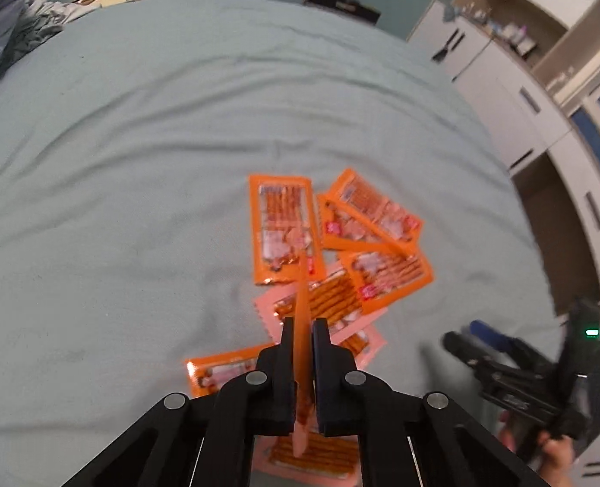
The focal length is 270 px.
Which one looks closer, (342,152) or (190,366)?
(190,366)

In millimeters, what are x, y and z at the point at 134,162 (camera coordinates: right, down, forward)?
(-167, -84, 224)

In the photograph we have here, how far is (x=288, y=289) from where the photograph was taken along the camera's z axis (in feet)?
0.727

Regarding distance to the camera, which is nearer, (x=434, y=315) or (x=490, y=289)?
(x=434, y=315)

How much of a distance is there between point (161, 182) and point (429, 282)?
0.985 feet

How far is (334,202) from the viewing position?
275 millimetres

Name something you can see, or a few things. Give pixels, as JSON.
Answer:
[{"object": "orange snack packet", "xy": [301, 307]}]

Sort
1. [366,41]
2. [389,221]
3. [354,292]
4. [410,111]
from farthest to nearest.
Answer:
[366,41]
[410,111]
[389,221]
[354,292]

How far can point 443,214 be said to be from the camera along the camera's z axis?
329 mm

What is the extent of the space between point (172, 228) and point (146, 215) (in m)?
0.029

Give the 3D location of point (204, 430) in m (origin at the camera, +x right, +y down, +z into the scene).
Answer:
(-0.028, 0.053, 0.059)

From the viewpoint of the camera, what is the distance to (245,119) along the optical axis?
0.288m

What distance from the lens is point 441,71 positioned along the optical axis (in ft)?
2.101

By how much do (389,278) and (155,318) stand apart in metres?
0.219

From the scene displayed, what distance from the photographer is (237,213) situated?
23.8 centimetres

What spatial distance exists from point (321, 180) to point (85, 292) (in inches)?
10.06

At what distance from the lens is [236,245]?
0.225m

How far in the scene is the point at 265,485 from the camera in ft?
0.490
